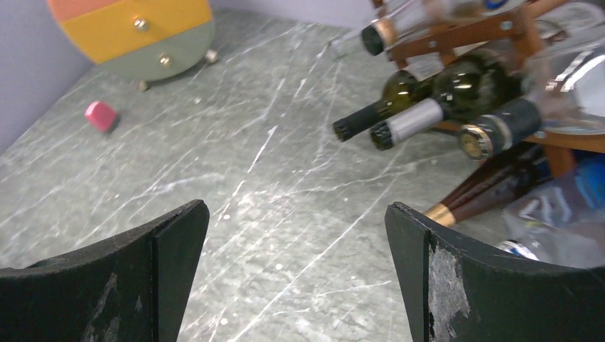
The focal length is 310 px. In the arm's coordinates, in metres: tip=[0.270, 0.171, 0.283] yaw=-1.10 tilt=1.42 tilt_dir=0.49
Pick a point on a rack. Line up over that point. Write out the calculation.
Rack: pixel (509, 25)
Going straight down, the gripper lands at: (336, 300)
Error right in the picture ≈ 0.171 m
Error up in the picture ≈ 0.177 m
Picture right, in the arm's axes = (cos(yaw), sin(yaw)) = (cos(-1.10), sin(-1.10)) = (0.454, -0.891)
Picture up, in the arm's axes = (-sin(yaw), cos(yaw)) = (0.891, 0.454)
Move = error right × picture right + error up × picture up = 0.171 × (0.454, -0.891) + 0.177 × (0.891, 0.454) = (0.235, -0.072) m
New position = tip + move = (0.270, 0.171) + (0.235, -0.072) = (0.505, 0.099) m
Distance to move = √(0.235² + (-0.072)²) = 0.246 m
Lined up already (within 0.02 m)? 0.246 ≥ 0.02, so no
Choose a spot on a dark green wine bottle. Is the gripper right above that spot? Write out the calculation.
Dark green wine bottle: pixel (406, 90)
Going straight down, the gripper lands at: (336, 300)
Error right in the picture ≈ 0.109 m
Error up in the picture ≈ 0.235 m
Picture right, in the arm's axes = (cos(yaw), sin(yaw)) = (cos(-1.10), sin(-1.10)) = (0.454, -0.891)
Picture up, in the arm's axes = (-sin(yaw), cos(yaw)) = (0.891, 0.454)
Move = error right × picture right + error up × picture up = 0.109 × (0.454, -0.891) + 0.235 × (0.891, 0.454) = (0.259, 0.010) m
New position = tip + move = (0.270, 0.171) + (0.259, 0.010) = (0.529, 0.181) m
Distance to move = √(0.259² + 0.010²) = 0.259 m
Lined up (within 0.02 m)? 0.259 ≥ 0.02, so no
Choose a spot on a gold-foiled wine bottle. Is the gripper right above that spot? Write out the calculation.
Gold-foiled wine bottle: pixel (513, 172)
Going straight down, the gripper lands at: (336, 300)
Error right in the picture ≈ 0.204 m
Error up in the picture ≈ 0.110 m
Picture right, in the arm's axes = (cos(yaw), sin(yaw)) = (cos(-1.10), sin(-1.10)) = (0.454, -0.891)
Picture up, in the arm's axes = (-sin(yaw), cos(yaw)) = (0.891, 0.454)
Move = error right × picture right + error up × picture up = 0.204 × (0.454, -0.891) + 0.110 × (0.891, 0.454) = (0.191, -0.132) m
New position = tip + move = (0.270, 0.171) + (0.191, -0.132) = (0.461, 0.039) m
Distance to move = √(0.191² + (-0.132)²) = 0.232 m
Lined up (within 0.02 m)? 0.232 ≥ 0.02, so no
